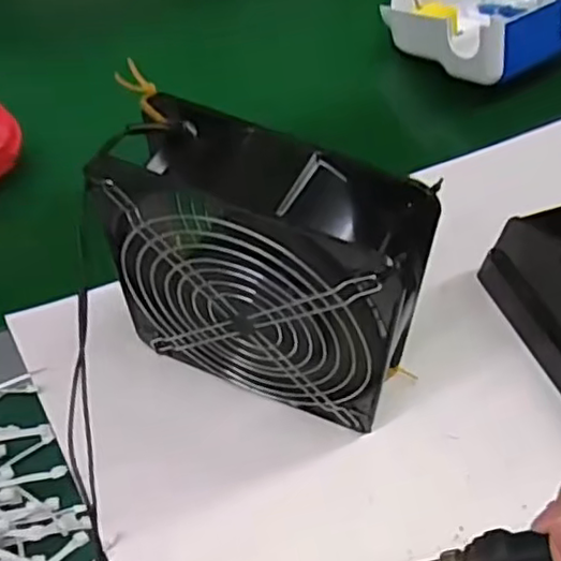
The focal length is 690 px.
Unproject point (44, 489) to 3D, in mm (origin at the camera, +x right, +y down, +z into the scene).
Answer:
(-123, 110, 361)

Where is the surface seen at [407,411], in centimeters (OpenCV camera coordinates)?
(7.6, 7.9, 40.3)

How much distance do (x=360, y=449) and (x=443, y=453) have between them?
0.160 feet

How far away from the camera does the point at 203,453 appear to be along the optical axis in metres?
0.393

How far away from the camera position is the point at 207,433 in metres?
0.404

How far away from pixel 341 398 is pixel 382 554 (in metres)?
0.086

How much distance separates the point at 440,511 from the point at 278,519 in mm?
90

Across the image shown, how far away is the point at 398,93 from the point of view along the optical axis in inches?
40.12

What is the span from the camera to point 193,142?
340 mm

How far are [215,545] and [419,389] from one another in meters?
0.152

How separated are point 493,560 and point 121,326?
0.251m

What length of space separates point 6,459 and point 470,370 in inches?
10.73

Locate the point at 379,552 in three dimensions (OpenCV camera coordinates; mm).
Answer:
(53, 146, 350)

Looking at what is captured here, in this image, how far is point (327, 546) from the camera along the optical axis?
35.7 cm

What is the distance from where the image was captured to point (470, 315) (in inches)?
17.63

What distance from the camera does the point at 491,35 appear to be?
21.51 inches

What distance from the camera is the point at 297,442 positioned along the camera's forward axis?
0.399 meters

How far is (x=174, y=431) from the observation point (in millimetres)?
401
